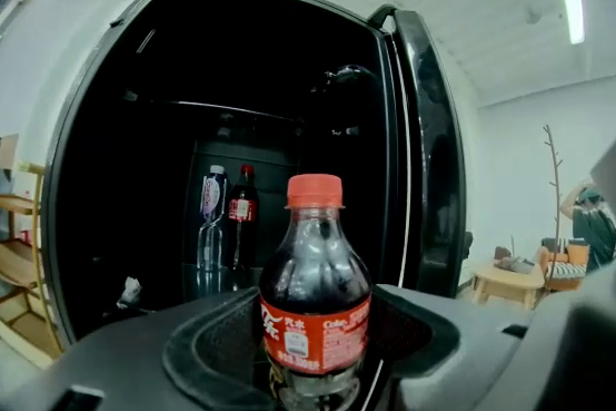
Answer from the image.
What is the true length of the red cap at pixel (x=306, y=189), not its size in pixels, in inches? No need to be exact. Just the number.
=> 1
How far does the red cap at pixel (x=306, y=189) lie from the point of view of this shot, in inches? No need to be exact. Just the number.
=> 3
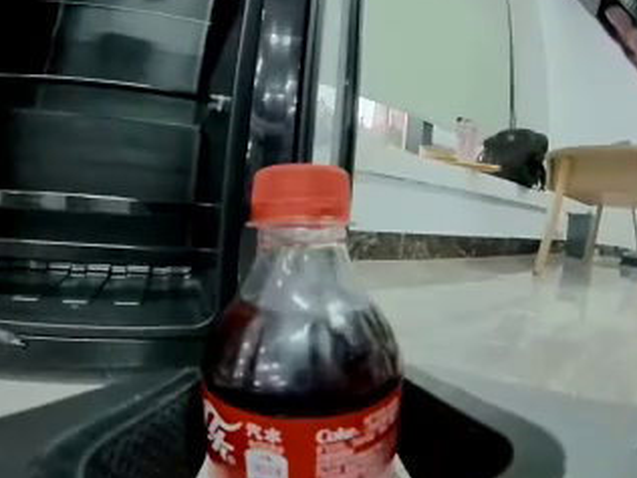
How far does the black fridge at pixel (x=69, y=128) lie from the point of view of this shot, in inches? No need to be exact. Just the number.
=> 13
